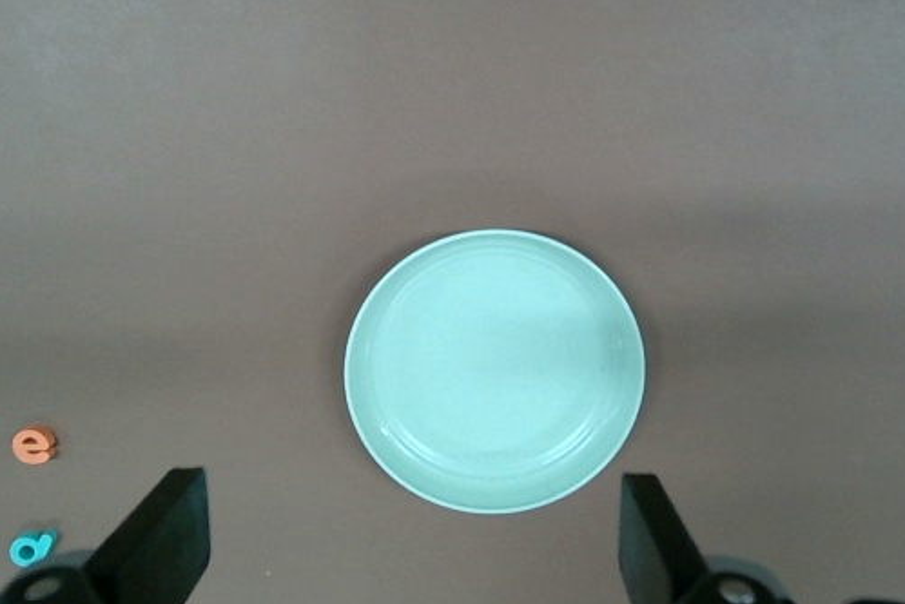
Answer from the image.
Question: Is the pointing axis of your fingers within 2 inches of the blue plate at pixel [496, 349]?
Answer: No.

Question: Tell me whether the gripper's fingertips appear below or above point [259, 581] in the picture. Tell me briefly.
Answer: In the picture, the gripper's fingertips are above point [259, 581].

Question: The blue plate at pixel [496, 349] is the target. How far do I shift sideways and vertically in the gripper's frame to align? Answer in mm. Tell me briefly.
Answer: Go 34 millimeters right and 56 millimeters down.

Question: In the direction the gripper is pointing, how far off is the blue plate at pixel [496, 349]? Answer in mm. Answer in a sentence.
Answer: Only counting the approach direction, the blue plate at pixel [496, 349] is forward of the fingertip plane by 312 millimeters.

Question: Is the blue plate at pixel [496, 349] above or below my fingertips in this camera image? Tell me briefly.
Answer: In the camera image, the blue plate at pixel [496, 349] is above the fingertips.

